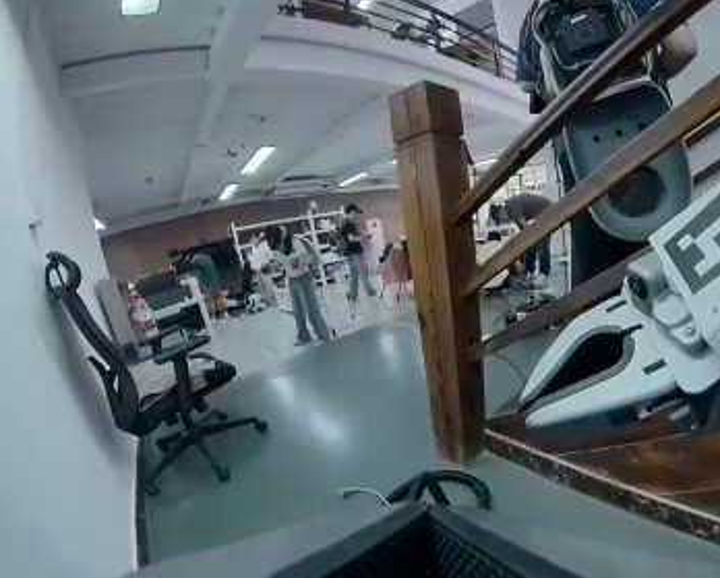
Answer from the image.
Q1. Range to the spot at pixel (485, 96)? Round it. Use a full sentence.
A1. The camera is separated from the spot at pixel (485, 96) by 378 centimeters.

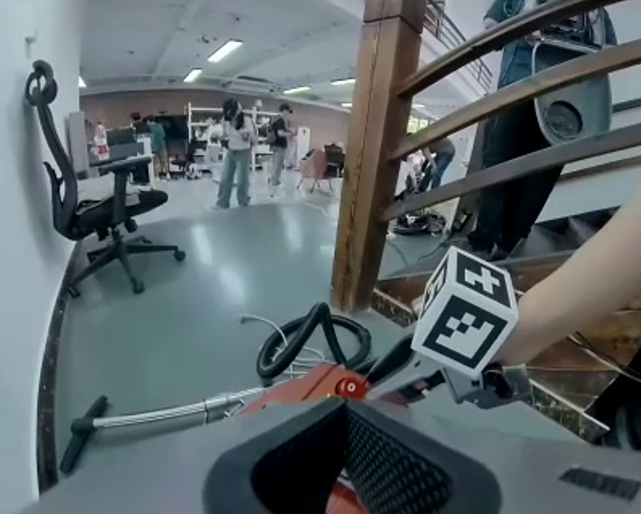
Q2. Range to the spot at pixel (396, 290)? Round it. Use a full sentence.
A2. The camera is separated from the spot at pixel (396, 290) by 103 centimeters.

